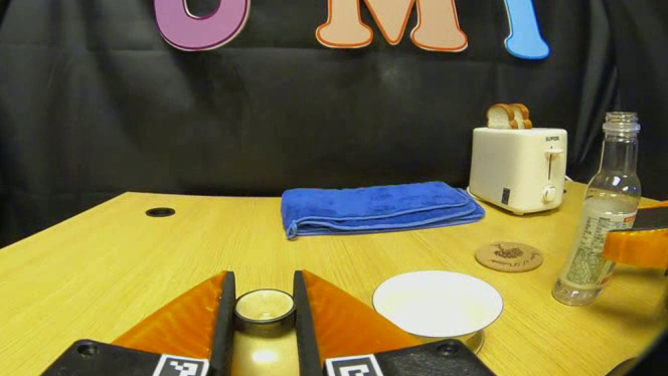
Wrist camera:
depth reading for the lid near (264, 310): 121mm
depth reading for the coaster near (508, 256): 344mm
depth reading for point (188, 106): 580mm
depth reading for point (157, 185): 619mm
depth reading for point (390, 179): 674mm
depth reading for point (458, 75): 616mm
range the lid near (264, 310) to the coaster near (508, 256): 330mm
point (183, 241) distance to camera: 396mm
